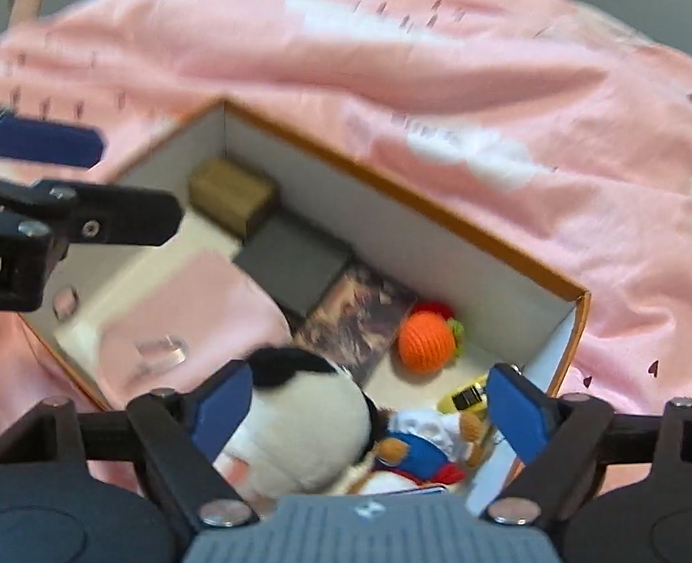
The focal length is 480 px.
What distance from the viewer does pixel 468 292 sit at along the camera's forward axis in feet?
1.14

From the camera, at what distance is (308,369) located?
268 millimetres

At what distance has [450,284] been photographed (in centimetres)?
35.4

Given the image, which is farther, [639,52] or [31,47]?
[639,52]

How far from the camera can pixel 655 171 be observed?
43.4 centimetres

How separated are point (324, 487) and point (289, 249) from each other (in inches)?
7.14

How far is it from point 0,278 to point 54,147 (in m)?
0.11

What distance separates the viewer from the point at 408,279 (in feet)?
1.24

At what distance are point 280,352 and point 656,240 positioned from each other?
341 mm

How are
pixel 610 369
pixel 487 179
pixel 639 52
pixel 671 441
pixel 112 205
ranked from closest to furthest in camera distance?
1. pixel 671 441
2. pixel 112 205
3. pixel 610 369
4. pixel 487 179
5. pixel 639 52

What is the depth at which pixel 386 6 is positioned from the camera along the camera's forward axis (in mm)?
660

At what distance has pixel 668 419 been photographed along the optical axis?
0.08 m

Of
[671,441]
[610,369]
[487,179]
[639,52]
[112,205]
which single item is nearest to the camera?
[671,441]

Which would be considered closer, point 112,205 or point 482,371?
point 112,205

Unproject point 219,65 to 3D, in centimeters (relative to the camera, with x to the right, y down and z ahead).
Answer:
(-14.2, -23.5, 49.4)

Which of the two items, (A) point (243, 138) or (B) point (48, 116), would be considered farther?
(B) point (48, 116)

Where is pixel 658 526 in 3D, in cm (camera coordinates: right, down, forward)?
(3.9, 3.2, 4.8)

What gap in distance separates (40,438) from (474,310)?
0.32m

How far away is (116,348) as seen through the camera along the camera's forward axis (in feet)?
0.95

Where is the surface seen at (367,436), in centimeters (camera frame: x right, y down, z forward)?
(1.2, 9.2, 28.4)

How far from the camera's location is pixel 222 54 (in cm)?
49.2

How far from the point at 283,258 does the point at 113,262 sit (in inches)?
5.25

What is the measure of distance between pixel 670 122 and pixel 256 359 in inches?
18.96
